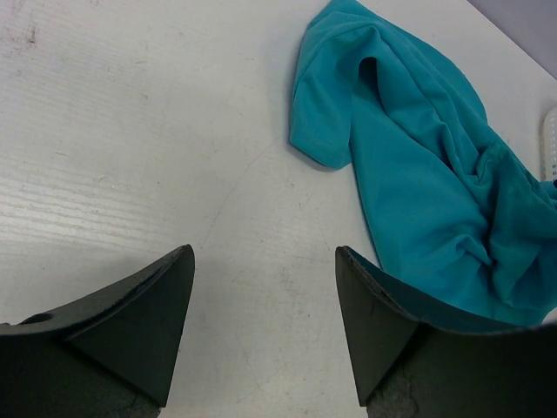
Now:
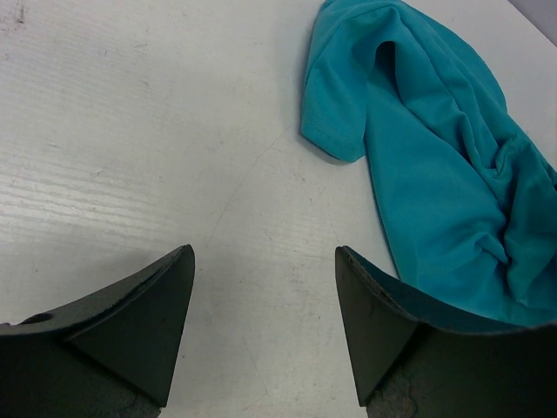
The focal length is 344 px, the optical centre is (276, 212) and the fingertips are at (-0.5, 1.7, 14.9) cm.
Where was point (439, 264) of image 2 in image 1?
[423, 265]
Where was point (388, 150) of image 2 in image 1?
[373, 157]
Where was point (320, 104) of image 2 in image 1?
[307, 114]
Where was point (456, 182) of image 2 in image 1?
[438, 187]
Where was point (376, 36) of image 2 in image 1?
[358, 52]
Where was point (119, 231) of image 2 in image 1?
[120, 232]
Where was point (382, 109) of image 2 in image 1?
[366, 119]
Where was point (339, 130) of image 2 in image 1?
[326, 139]
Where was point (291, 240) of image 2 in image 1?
[281, 242]
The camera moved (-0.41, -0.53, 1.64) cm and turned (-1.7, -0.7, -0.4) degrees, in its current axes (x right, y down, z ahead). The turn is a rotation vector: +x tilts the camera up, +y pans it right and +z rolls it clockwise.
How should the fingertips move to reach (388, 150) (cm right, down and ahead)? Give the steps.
In image 1: (373, 157)
Lens distortion: small
Corrected for the turn = (373, 157) rotated by (1.7, 0.7, 0.4) degrees = (378, 147)
Shift in x = 378 − 388 = -10 px
Pixels from centre = 378 − 276 = 102 px
Depth = (focal length × move right − pixels from centre × move ahead) / shift = (344 × (-0.41) − 102 × 1.64) / (-10) = (-141.04 − 167.28) / (-10) = -308.32 / (-10) = 30.8 cm
Right of the camera = (x − centre x) × depth / focal length = (388 − 276) × 30.8 / 344 = 10.0 cm
Down from the camera = (y − centre y) × depth / focal length = (150 − 212) × 30.8 / 344 = -5.6 cm
From the fingertips = (right, down, depth) − fingertips = (10.0, -5.6, 30.8) − (-0.5, 1.7, 14.9) = (10.5, -7.3, 15.9) cm
Is that point where the fingertips would close? no
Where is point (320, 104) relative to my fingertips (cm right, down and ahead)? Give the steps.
In image 1: (307, 114)
Lens distortion: small
Corrected for the turn = (307, 114) rotated by (1.7, 0.7, 0.4) degrees = (312, 103)
Shift in x = 312 − 320 = -8 px, too small to triangulate
Depth by eye ≈ 25.0 cm
Right of the camera ≈ 3.2 cm
Down from the camera ≈ -8.0 cm
From the fingertips = (right, down, depth) − fingertips = (3.2, -8.0, 25.0) − (-0.5, 1.7, 14.9) = (3.7, -9.7, 10.1) cm
Is that point where the fingertips would close? no
